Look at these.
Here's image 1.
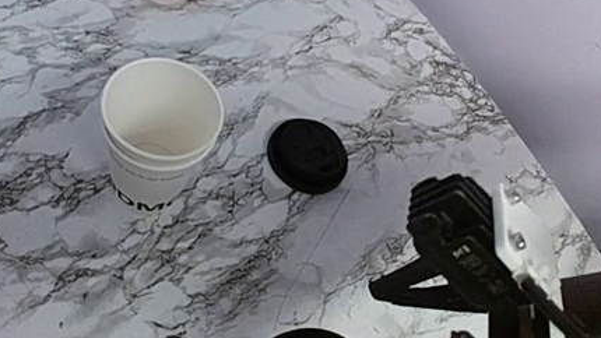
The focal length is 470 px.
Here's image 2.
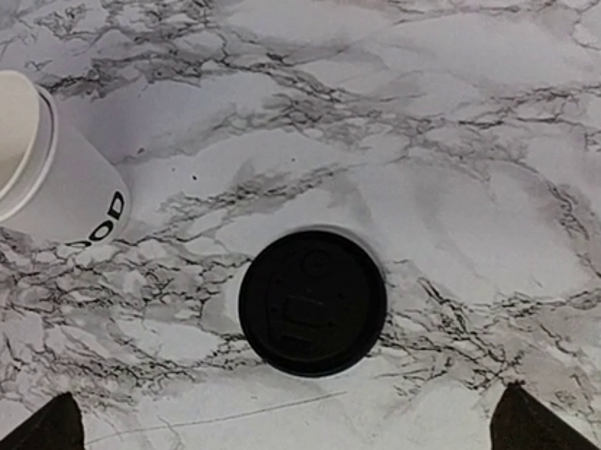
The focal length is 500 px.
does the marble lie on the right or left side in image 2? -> right
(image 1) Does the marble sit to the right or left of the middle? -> left
